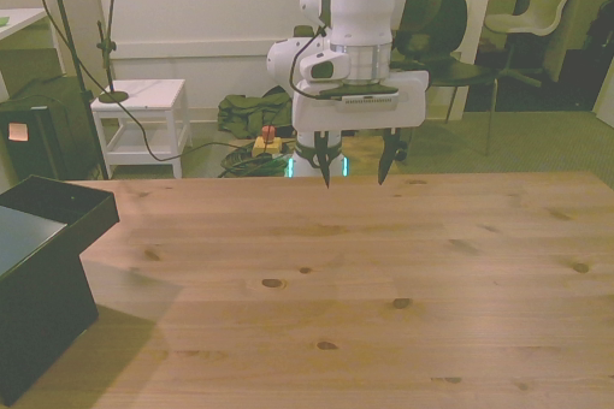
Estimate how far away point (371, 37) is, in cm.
62.8
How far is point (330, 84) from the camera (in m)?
0.671
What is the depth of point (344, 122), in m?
0.705
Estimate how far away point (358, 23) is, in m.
0.623
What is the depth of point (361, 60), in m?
0.640
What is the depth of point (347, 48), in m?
0.641
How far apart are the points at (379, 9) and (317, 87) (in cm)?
12.8
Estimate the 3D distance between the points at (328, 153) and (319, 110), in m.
0.073
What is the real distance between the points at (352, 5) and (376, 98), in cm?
13.8
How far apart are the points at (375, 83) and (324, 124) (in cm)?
9.1
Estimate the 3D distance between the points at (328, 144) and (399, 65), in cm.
15.1
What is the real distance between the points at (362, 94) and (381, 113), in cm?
4.0
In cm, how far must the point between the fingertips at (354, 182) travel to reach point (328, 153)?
7.3
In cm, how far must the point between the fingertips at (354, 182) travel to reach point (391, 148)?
8.0
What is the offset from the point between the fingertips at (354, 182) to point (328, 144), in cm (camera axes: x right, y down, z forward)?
-5.0, -5.5, -4.0
